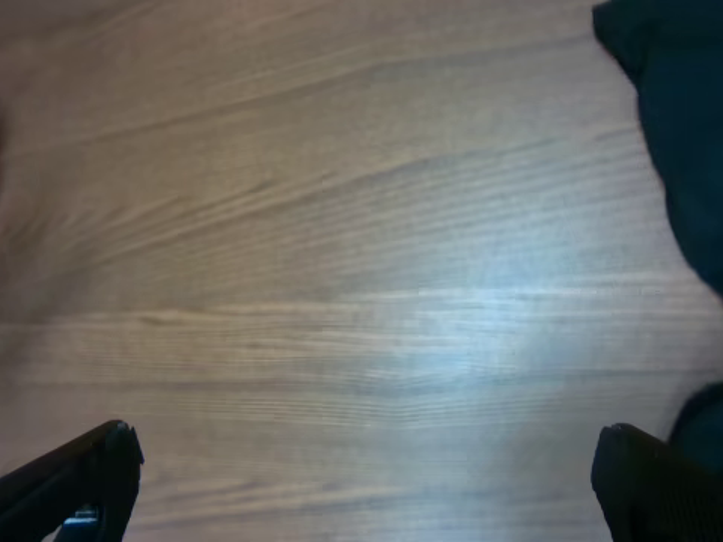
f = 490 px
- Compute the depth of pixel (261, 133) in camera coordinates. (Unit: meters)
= 0.50
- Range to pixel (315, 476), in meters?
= 0.43
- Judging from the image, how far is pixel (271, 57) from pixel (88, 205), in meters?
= 0.27
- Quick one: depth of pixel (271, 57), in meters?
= 0.51
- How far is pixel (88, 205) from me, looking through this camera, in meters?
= 0.56
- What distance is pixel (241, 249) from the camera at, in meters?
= 0.49
